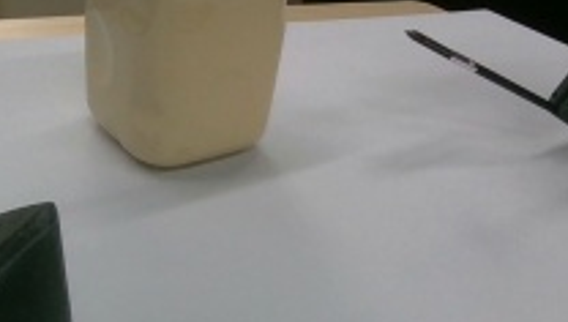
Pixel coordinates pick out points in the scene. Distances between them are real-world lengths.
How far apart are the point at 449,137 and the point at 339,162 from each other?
0.317 ft

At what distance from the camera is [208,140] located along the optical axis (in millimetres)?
308

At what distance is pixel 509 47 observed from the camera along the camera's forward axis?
1.963 ft

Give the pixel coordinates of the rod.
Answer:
(479, 66)

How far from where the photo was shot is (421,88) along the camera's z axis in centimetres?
46.6

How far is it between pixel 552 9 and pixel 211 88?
1141 millimetres

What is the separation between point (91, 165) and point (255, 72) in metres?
0.096

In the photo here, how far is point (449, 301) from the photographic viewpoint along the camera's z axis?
25.7cm

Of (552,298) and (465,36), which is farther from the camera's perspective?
(465,36)

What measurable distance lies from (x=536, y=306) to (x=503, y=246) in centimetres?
4.3

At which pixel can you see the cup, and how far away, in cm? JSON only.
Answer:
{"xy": [184, 34], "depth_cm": 26.5}

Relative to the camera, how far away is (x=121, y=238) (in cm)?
25.7

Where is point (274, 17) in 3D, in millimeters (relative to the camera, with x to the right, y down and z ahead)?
(-5, -70, 294)

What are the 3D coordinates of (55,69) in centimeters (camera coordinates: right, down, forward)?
(-14.9, -6.0, 39.0)

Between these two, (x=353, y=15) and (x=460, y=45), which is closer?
(x=460, y=45)

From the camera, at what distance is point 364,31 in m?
0.569

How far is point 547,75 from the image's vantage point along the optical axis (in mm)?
545

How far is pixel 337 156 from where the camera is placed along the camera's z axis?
351mm

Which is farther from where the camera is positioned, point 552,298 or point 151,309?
point 552,298
